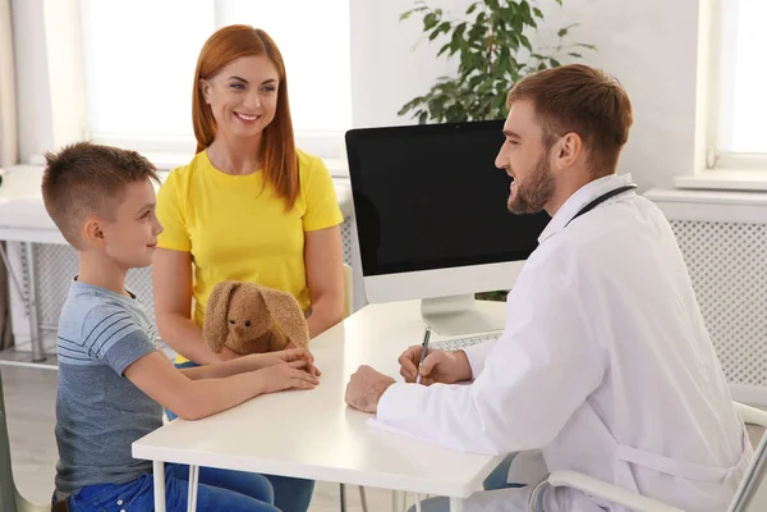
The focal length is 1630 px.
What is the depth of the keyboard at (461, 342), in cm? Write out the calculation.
Opposite edges: (429, 347), (498, 337)
Real size: about 13.6 cm
Size in the image = sqrt((498 - 429)^2 + (347 - 337)^2) = 70 px
Depth = focal length * real size / size in the image = 1630 * 13.6 / 70 = 316.7 cm
